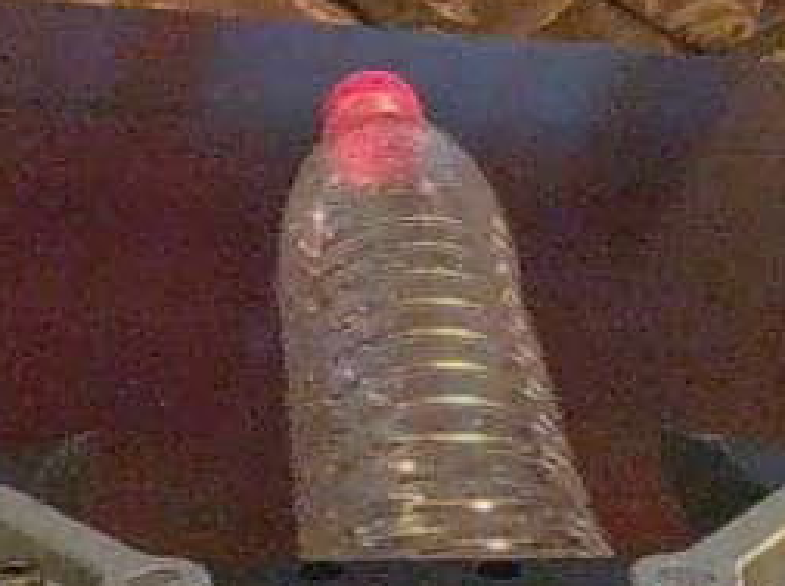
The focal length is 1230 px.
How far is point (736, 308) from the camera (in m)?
0.429
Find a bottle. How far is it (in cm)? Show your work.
Pixel: (408, 361)
Opposite edges: (285, 378), (521, 302)
Span in the image = √((521 − 285)² + (378 − 302)²) = 248 px
Physical span ≈ 5.7 cm
Depth = focal length × physical span ÷ span in the image = 1230 × 5.7 ÷ 248 = 28.3 cm
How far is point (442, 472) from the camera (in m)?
0.233
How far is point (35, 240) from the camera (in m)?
0.357
